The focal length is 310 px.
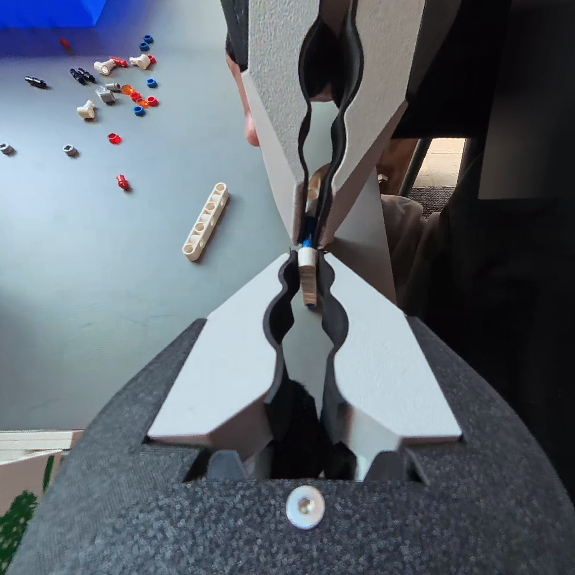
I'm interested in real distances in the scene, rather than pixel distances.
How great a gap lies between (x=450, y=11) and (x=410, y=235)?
0.777 ft

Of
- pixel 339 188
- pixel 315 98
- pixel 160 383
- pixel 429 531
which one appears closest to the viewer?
pixel 429 531

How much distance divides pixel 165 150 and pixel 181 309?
12.7 centimetres

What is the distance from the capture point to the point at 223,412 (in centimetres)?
6.9

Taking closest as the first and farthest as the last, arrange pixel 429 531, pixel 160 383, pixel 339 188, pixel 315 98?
pixel 429 531 < pixel 160 383 < pixel 339 188 < pixel 315 98

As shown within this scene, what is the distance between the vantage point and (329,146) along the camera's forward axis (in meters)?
0.23

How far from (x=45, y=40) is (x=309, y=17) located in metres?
0.33

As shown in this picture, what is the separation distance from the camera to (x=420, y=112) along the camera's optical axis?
257mm

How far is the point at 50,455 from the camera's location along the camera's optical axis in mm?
128

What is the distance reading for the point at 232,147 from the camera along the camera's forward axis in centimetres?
23.2

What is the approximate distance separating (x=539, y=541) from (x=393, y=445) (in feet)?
0.08

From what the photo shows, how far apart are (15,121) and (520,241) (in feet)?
1.27

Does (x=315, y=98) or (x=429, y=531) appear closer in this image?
(x=429, y=531)

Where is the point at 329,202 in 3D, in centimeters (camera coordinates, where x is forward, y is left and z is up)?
(12.0, -1.7, 3.3)

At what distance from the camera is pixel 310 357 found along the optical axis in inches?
6.39

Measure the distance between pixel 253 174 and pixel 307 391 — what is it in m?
0.15

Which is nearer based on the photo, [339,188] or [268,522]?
[268,522]

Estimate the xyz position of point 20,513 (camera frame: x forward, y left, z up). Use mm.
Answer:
(115, 92, -78)

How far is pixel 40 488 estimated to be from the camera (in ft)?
0.41

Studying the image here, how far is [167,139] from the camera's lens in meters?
0.24

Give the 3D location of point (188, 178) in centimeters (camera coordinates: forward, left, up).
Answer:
(22.2, 6.6, 7.5)

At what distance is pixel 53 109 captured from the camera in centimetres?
26.2
